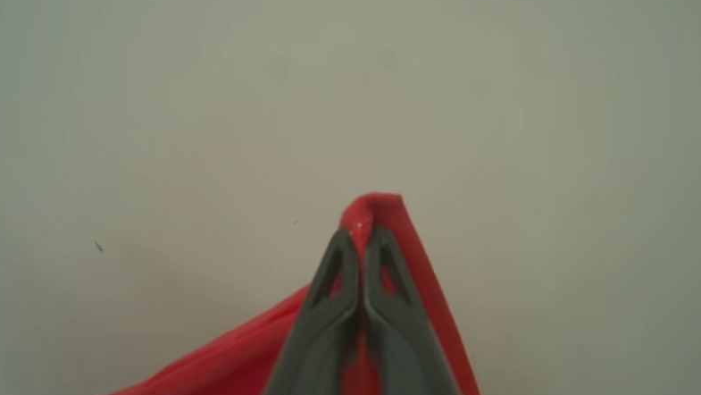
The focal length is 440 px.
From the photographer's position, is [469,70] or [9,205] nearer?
[469,70]

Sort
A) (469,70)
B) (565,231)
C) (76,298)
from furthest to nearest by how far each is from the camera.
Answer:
(76,298)
(565,231)
(469,70)

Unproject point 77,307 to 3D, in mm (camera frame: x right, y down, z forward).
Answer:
(-201, 82, 333)

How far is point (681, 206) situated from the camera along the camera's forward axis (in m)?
0.276

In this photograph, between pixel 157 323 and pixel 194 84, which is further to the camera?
pixel 157 323

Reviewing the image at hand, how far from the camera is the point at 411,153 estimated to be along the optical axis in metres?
0.251

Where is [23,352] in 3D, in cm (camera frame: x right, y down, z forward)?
(-24.8, 11.8, 34.2)

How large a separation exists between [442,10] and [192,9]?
0.135 m

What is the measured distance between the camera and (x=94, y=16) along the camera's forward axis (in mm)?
248

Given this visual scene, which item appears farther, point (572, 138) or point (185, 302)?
point (185, 302)

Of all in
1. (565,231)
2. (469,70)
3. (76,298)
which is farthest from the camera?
(76,298)

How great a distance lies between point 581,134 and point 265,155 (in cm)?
18.5

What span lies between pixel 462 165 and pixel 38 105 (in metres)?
0.253

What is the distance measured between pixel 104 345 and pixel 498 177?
33.2cm

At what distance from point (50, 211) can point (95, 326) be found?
11.2 centimetres

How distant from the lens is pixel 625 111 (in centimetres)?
24.4

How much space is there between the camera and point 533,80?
23.8cm

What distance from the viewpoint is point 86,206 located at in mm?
283

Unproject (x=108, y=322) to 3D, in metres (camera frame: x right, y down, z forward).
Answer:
(-0.186, 0.097, 0.349)

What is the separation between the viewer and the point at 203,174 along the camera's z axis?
0.269m

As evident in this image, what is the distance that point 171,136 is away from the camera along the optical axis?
26.4cm

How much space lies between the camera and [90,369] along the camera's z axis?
0.359 meters

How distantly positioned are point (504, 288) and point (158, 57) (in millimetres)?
252
